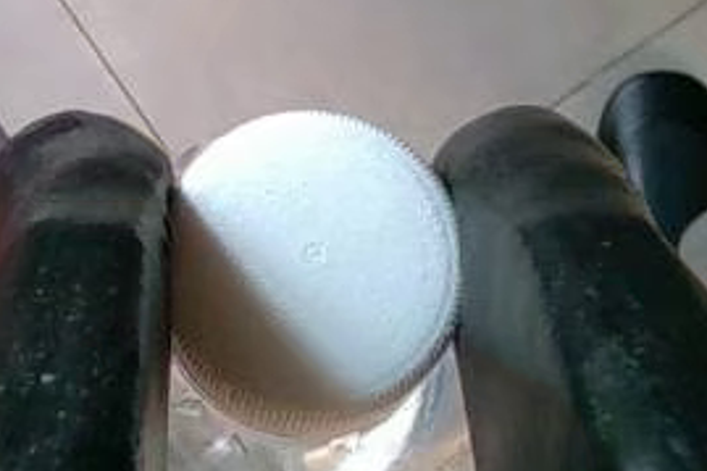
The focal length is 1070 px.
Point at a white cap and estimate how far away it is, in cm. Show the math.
Position in the image: (314, 272)
Endpoints: (315, 114), (315, 432)
Apparent size = 432 - 114 = 318 px
Actual size: about 2.7 cm
Depth = focal length * actual size / apparent size = 1070 * 2.7 / 318 = 9.1 cm
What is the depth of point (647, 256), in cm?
7.0
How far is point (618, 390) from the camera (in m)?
0.061
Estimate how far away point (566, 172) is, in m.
0.083
